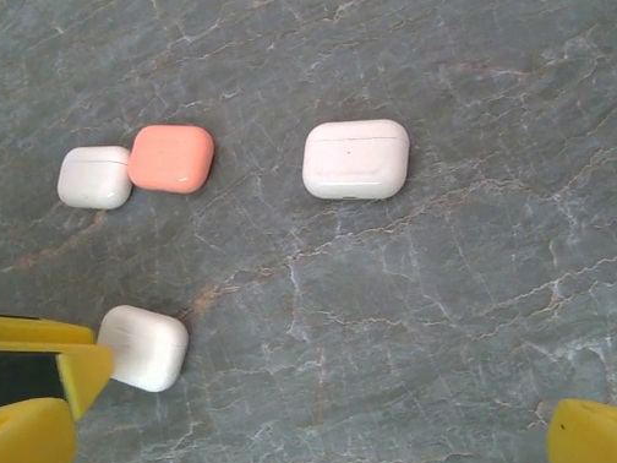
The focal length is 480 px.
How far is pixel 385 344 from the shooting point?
0.817ft

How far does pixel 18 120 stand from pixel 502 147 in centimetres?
38.5

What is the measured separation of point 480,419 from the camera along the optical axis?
0.224m

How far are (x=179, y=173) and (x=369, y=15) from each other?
15.7cm

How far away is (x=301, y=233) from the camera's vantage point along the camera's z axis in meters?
0.283

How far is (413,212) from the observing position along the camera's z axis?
26.2 cm

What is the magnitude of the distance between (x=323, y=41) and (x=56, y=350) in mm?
241

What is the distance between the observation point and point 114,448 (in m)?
0.290

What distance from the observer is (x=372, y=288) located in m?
0.259

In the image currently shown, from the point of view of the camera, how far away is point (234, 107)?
0.326 metres

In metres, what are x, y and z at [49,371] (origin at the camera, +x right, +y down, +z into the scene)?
(-0.122, 0.066, 0.222)

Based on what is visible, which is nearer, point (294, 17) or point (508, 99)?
point (508, 99)

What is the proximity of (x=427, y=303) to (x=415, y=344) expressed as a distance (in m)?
0.022

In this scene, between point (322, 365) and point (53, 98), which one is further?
point (53, 98)

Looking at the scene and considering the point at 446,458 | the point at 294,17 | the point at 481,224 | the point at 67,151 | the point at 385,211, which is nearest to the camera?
the point at 446,458

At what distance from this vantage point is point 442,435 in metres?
0.228

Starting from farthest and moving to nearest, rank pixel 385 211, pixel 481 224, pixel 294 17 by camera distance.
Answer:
pixel 294 17, pixel 385 211, pixel 481 224

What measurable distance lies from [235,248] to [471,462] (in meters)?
0.174

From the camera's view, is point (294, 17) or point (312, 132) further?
point (294, 17)

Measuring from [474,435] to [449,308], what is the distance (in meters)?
0.061

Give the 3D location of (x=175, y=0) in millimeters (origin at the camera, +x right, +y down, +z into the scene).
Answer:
(-104, -180, 375)

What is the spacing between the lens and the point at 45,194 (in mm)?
371

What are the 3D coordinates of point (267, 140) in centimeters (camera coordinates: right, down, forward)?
(-2.6, -5.9, 30.9)
